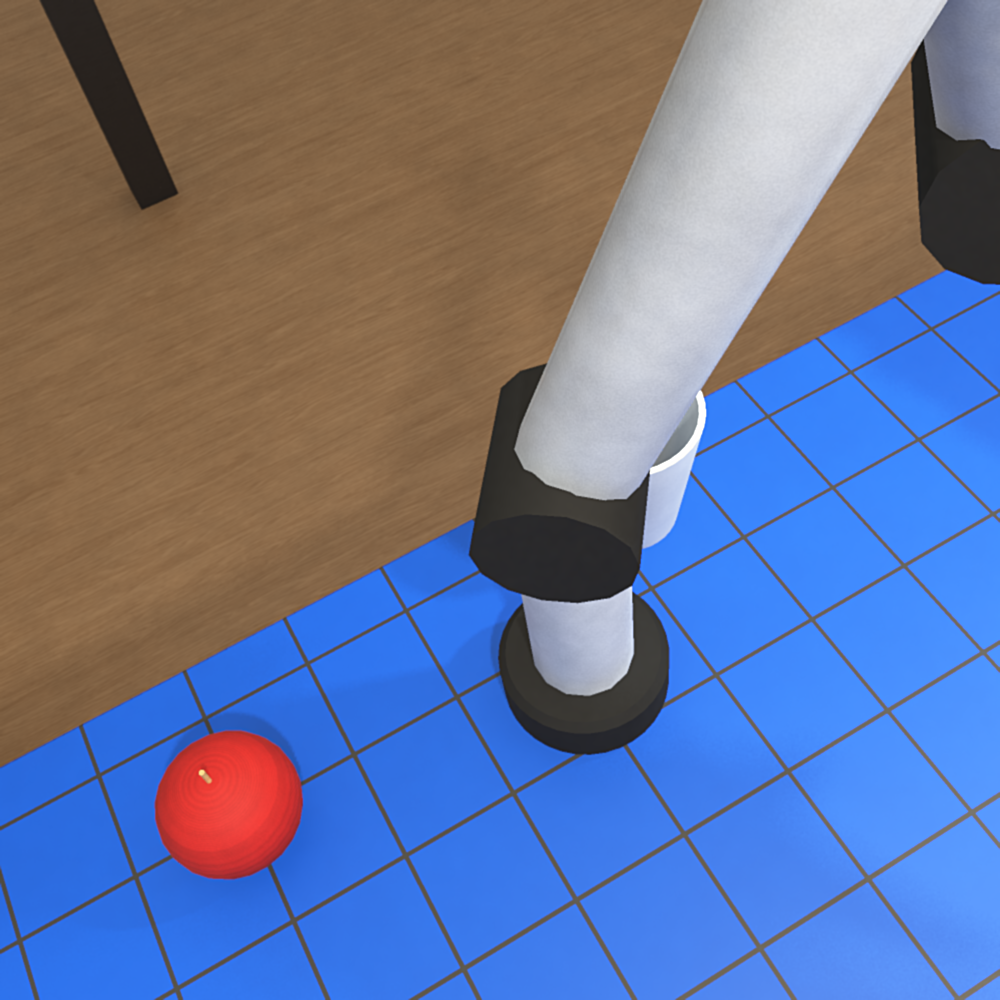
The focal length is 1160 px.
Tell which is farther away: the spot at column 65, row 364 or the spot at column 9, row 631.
The spot at column 65, row 364
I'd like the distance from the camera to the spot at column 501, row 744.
0.58 m
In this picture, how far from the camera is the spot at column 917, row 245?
1.75 m
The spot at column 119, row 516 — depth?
1.63 m
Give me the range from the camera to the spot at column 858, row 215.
1.80 m
